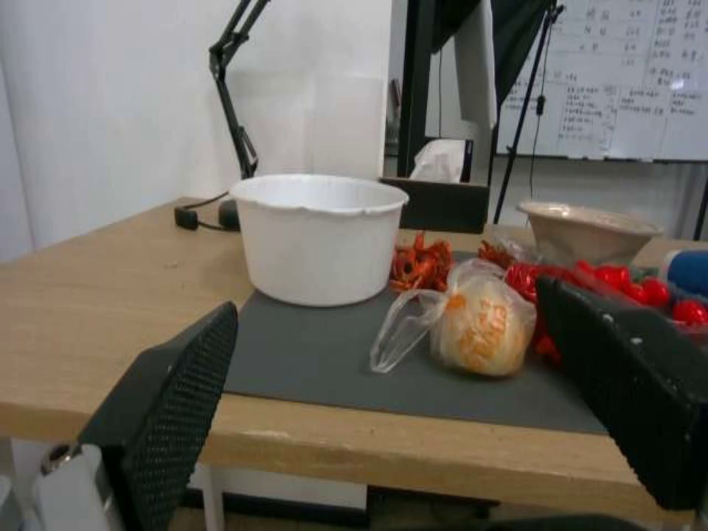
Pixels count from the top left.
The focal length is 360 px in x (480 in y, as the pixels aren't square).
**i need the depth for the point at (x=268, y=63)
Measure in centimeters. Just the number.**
79.8

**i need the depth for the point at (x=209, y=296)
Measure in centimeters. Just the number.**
41.4

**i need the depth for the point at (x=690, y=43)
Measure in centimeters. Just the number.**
225.5

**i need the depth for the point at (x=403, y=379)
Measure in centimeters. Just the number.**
29.6

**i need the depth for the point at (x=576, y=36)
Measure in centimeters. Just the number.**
228.1

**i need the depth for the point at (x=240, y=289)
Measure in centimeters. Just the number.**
43.5

